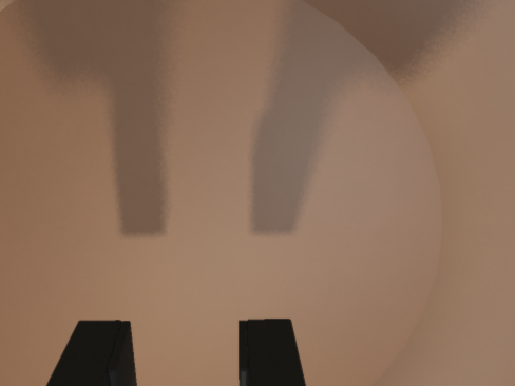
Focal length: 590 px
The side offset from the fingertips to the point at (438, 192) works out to 0.06 m to the right.
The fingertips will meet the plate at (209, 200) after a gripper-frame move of 0.00 m to the right, 0.02 m up and 0.04 m forward.
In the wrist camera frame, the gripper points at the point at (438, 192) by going up.
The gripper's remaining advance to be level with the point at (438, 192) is 0.04 m.
